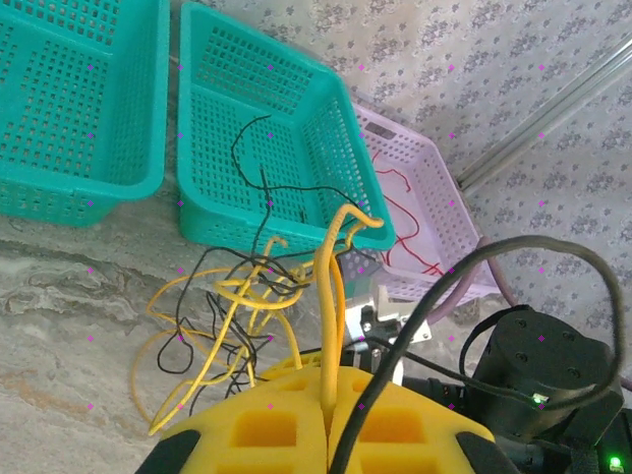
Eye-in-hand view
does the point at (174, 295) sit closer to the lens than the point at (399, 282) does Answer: yes
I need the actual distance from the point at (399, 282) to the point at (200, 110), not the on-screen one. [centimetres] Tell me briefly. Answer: It comes to 36.8 centimeters.
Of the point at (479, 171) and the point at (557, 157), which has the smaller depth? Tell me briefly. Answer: The nearer one is the point at (557, 157).
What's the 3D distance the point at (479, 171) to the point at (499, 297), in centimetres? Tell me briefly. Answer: 35.3 centimeters
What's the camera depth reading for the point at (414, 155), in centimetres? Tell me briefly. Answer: It's about 79.5 centimeters away.
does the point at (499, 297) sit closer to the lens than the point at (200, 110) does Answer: no
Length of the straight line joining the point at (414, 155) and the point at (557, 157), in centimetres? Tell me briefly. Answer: roughly 32.4 centimeters
